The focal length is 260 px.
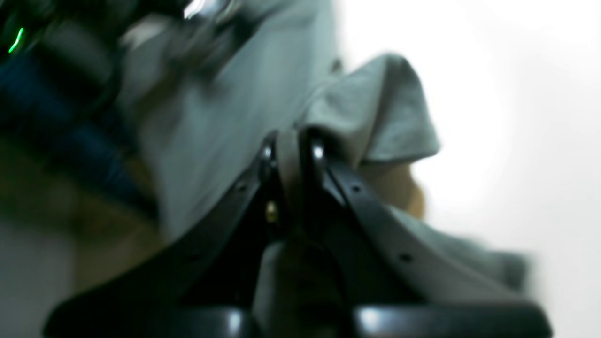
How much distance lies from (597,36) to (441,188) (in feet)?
0.628

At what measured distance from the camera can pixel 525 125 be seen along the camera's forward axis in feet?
0.635

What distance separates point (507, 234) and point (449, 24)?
21.3 centimetres

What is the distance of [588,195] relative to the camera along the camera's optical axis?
0.161 meters

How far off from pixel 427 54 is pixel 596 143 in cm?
14.5

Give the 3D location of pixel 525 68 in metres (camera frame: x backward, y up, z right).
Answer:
(-0.214, 0.085, 0.188)

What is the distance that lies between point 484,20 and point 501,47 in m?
0.041

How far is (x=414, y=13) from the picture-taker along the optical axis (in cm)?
28.0

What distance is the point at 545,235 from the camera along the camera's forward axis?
158mm

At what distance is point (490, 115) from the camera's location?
205 millimetres

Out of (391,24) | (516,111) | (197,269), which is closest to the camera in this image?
(197,269)

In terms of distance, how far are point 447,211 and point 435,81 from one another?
0.123 metres

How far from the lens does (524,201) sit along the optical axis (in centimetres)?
17.1

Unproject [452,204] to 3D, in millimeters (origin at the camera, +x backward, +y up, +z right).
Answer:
(-183, -25, 108)

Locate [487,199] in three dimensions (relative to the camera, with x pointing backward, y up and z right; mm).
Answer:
(-178, -21, 129)

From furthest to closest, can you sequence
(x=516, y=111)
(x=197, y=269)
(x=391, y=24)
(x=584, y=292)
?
1. (x=391, y=24)
2. (x=516, y=111)
3. (x=584, y=292)
4. (x=197, y=269)

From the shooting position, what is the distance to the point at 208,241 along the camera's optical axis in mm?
62

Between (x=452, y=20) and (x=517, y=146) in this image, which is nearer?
(x=517, y=146)

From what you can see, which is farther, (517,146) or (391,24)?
(391,24)

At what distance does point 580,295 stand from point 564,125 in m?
0.118

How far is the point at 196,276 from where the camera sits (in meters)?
0.051

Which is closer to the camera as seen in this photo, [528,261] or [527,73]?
[528,261]

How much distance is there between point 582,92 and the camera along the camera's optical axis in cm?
19.2
